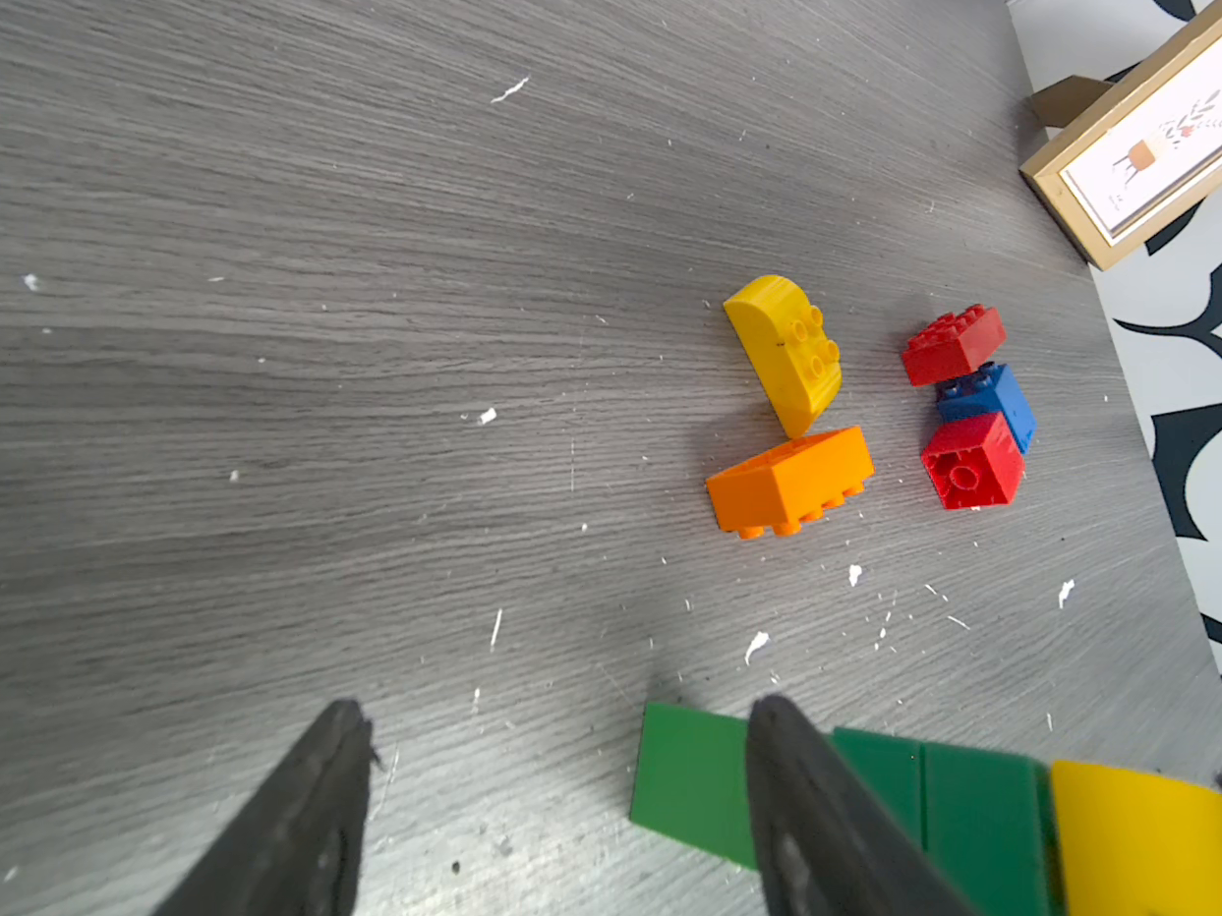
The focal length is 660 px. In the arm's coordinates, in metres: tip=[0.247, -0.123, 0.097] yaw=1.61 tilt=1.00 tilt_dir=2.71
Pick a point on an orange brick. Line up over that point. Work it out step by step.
Orange brick: pixel (795, 481)
Spot straight below the gripper: (346, 703)
Gap right in the picture ≈ 0.141 m
Gap up in the picture ≈ 0.062 m
Picture right, in the arm's axes = (cos(yaw), sin(yaw)) = (cos(1.61), sin(1.61)) = (-0.039, 0.999)
Picture up, in the arm's axes = (-sin(yaw), cos(yaw)) = (-0.999, -0.039)
Move = gap right × picture right + gap up × picture up = 0.141 × (-0.039, 0.999) + 0.062 × (-0.999, -0.039) = (-0.067, 0.138) m
New position = tip + move = (0.247, -0.123) + (-0.067, 0.138) = (0.180, 0.015) m
Length of the move = √((-0.067)² + 0.138²) = 0.153 m
Lined up before moving (within 0.02 m)? 0.153 ≥ 0.02, so no
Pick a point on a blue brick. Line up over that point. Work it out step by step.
Blue brick: pixel (978, 395)
Spot straight below the gripper: (346, 703)
Gap right in the picture ≈ 0.328 m
Gap up in the picture ≈ 0.130 m
Picture right, in the arm's axes = (cos(yaw), sin(yaw)) = (cos(1.61), sin(1.61)) = (-0.039, 0.999)
Picture up, in the arm's axes = (-sin(yaw), cos(yaw)) = (-0.999, -0.039)
Move = gap right × picture right + gap up × picture up = 0.328 × (-0.039, 0.999) + 0.130 × (-0.999, -0.039) = (-0.143, 0.323) m
New position = tip + move = (0.247, -0.123) + (-0.143, 0.323) = (0.104, 0.200) m
Length of the move = √((-0.143)² + 0.323²) = 0.353 m
Lined up before moving (within 0.02 m)? 0.353 ≥ 0.02, so no
